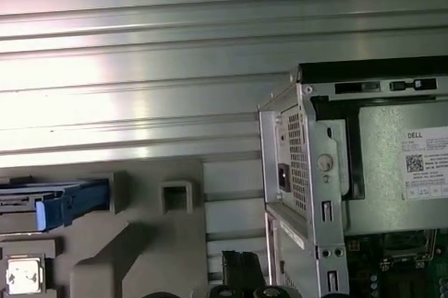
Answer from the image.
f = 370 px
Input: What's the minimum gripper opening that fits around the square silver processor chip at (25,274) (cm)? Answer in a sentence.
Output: The width of the square silver processor chip at (25,274) is 3.4 cm.
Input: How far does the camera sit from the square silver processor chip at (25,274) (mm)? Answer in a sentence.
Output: The square silver processor chip at (25,274) appears at a camera distance of 344 mm.
